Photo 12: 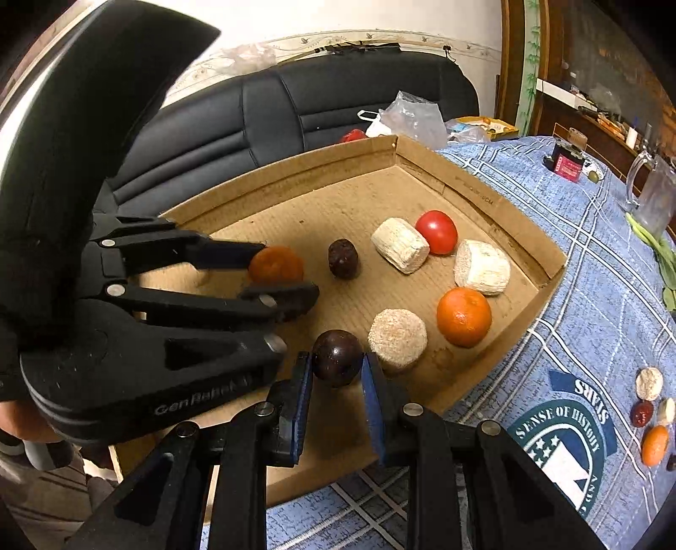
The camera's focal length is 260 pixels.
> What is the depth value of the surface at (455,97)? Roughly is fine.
82 cm.
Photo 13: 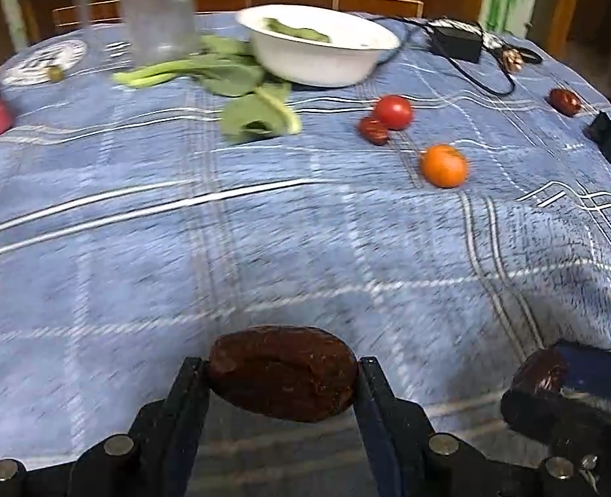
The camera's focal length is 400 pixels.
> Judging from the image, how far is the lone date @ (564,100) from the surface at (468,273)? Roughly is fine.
32 cm.
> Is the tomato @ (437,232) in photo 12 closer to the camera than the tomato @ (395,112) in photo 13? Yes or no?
Yes.
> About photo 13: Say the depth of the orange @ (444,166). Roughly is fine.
25 cm.
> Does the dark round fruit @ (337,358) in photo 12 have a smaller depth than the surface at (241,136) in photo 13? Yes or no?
Yes.
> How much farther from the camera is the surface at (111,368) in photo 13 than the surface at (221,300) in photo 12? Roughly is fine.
8 cm.
